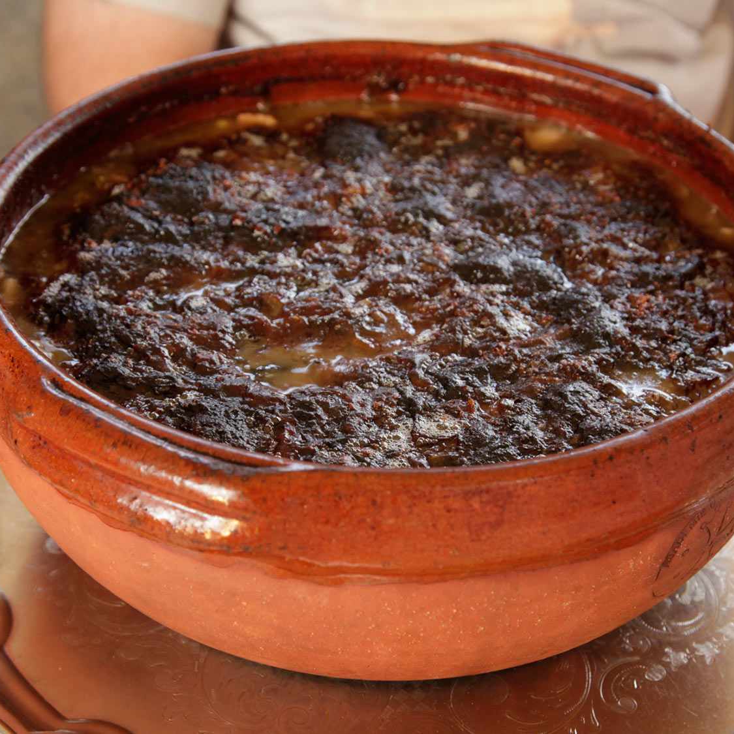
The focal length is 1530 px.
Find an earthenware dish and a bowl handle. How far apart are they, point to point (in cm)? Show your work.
Earthenware dish: at (386, 522), depth ≈ 42.0 cm
Bowl handle: at (574, 66), depth ≈ 61.7 cm
Difference in the image plane ≈ 17.9 cm
Depth difference = 61.7 - 42.0 = 19.7 cm
Total distance = √(difference in the image plane² + depth difference²) = √(17.9² + 19.7²) = 26.6 cm
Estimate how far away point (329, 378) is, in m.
0.49
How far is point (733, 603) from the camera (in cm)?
53.0
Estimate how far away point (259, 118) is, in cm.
62.7
